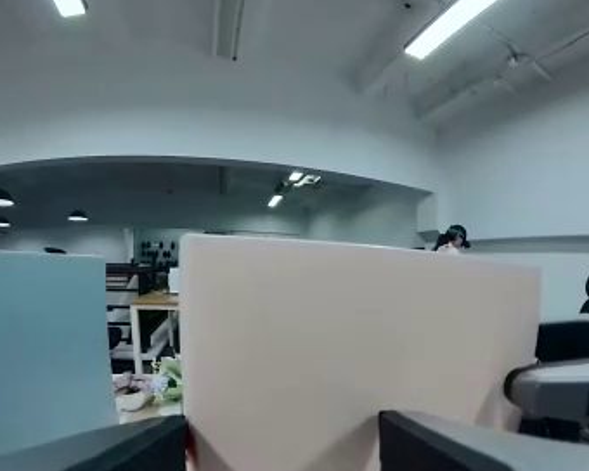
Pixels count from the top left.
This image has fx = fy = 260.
* **depth diff pixel (388, 234) - pixel (219, 90):** 1.73 meters
* **pixel (227, 83) distance from lens:** 2.69 meters
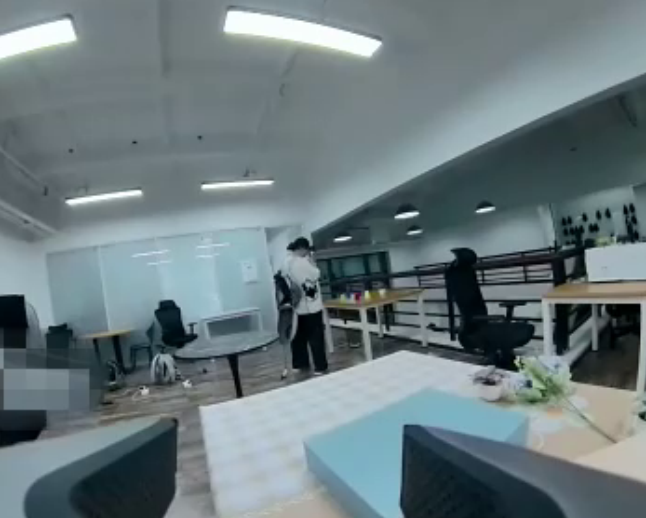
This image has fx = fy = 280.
* **pixel (449, 62) distance from lens:** 2.64 meters
